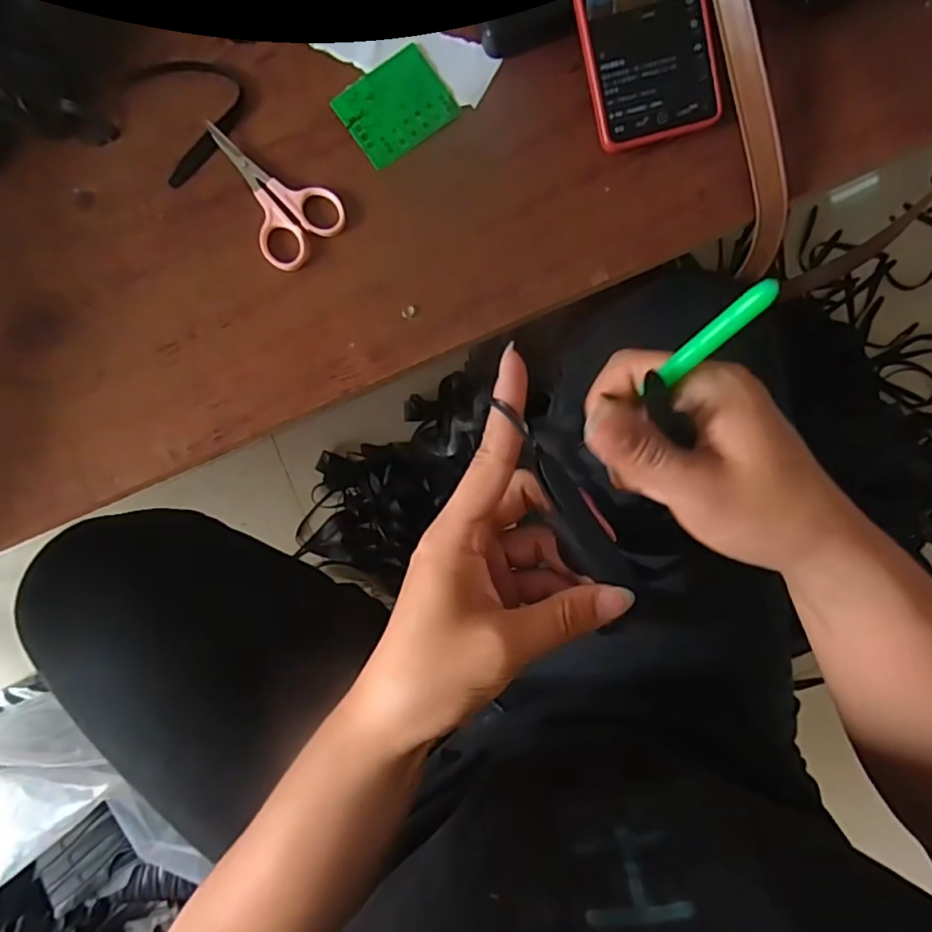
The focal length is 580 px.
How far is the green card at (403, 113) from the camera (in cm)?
40.0
